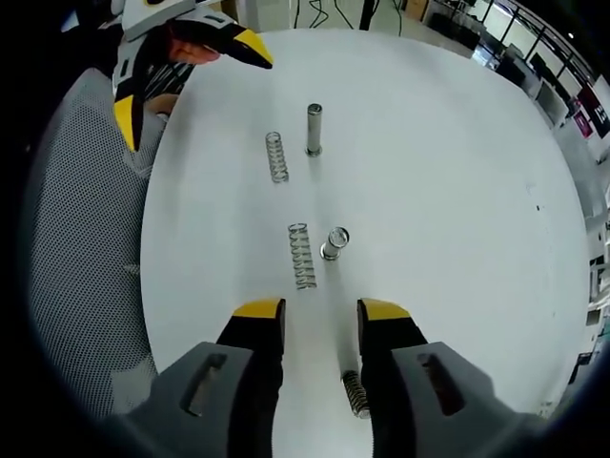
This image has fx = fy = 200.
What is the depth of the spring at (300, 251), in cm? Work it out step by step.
Physical size ≈ 5.5 cm
Edge pixels: (296, 223), (306, 287)
Size in pixels = √((306 - 296)² + (287 - 223)²) = 65 px
Distance from the camera = focal length · physical size / size in pixels = 200 · 5.5 / 65 = 16.9 cm
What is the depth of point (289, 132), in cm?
21.4
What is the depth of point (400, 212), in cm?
18.5
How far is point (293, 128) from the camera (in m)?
0.22
